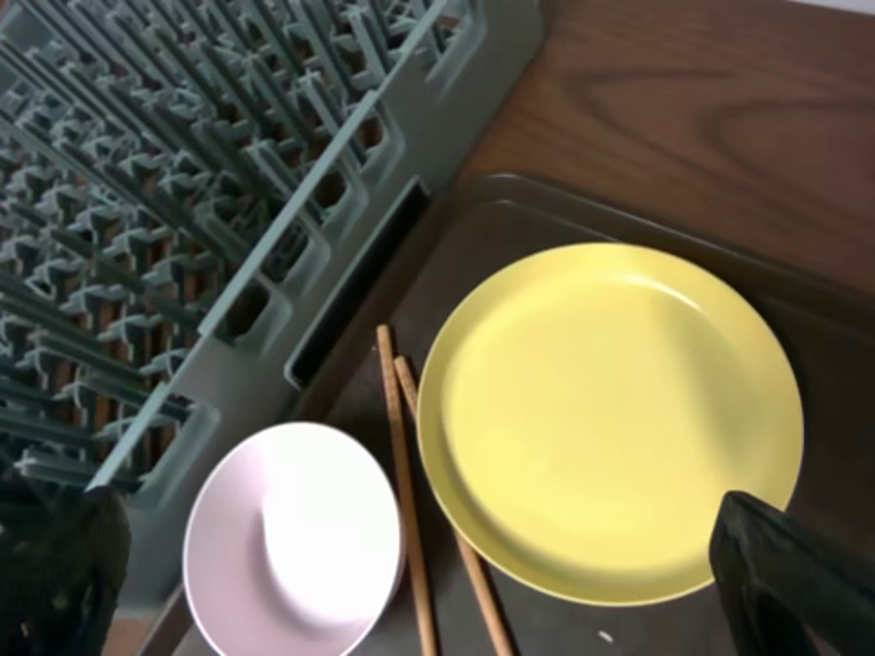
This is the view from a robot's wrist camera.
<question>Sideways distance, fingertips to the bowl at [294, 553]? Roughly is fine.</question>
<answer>7 cm left</answer>
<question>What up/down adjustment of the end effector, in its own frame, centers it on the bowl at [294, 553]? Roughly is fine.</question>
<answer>19 cm down</answer>
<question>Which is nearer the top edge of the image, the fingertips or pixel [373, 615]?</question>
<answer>the fingertips</answer>
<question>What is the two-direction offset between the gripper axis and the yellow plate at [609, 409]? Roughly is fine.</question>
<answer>10 cm right; 10 cm down</answer>
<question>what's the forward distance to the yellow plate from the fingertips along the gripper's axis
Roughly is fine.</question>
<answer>~20 cm</answer>
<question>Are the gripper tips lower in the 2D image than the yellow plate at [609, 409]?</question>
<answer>yes</answer>
